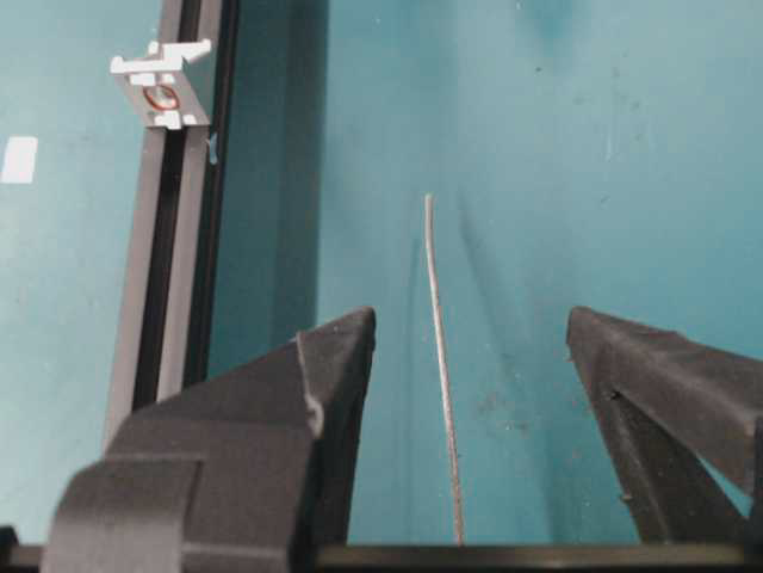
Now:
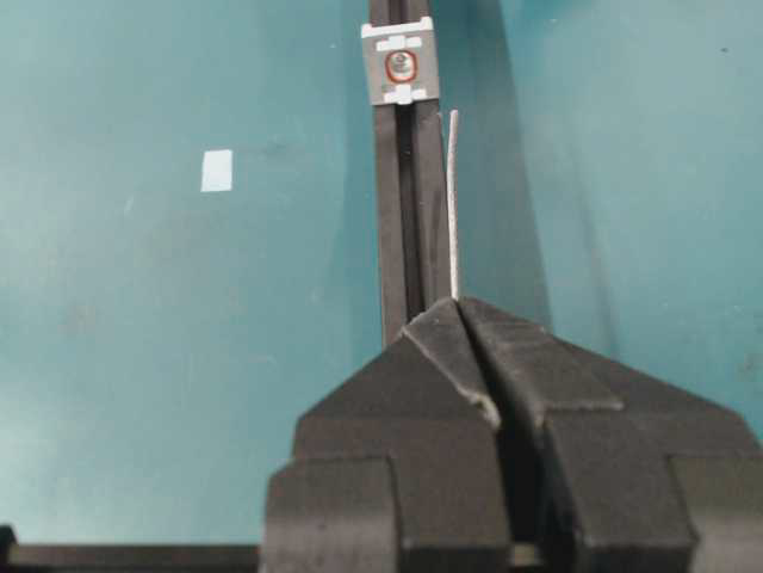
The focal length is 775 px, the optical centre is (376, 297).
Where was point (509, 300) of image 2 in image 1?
[281, 321]
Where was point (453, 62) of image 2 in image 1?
[269, 58]
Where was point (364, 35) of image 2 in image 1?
[113, 70]
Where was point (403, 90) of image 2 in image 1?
[171, 115]
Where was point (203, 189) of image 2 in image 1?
[3, 180]
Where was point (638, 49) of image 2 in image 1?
[452, 59]
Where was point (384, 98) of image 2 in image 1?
[154, 121]
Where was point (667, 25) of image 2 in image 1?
[485, 34]
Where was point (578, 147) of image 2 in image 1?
[374, 164]
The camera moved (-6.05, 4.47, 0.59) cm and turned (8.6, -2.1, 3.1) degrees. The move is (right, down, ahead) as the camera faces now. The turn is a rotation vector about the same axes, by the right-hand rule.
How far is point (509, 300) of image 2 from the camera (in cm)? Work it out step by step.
Same point in image 1: (281, 321)
Lens distortion: small
Without the rotation = (281, 321) rotated by (-8.6, 2.1, -3.1) degrees = (313, 443)
Parallax in x = 313 − 509 = -196 px
Pixels from centre = 313 − 376 = -63 px
Depth = (focal length × move right − pixels from centre × move ahead) / parallax = (775 × (-6.05) − (-63) × 0.59) / (-196) = (-4688.75 − (-37.17)) / (-196) = -4651.58 / (-196) = 23.7 cm
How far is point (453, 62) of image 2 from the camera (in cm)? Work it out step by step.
Same point in image 1: (269, 58)
Lens distortion: small
Without the rotation = (269, 58) rotated by (-8.6, 2.1, -3.1) degrees = (292, 186)
Parallax in x = 292 − 453 = -161 px
Pixels from centre = 292 − 376 = -84 px
Depth = (focal length × move right − pixels from centre × move ahead) / parallax = (775 × (-6.05) − (-84) × 0.59) / (-161) = (-4688.75 − (-49.56)) / (-161) = -4639.19 / (-161) = 28.8 cm
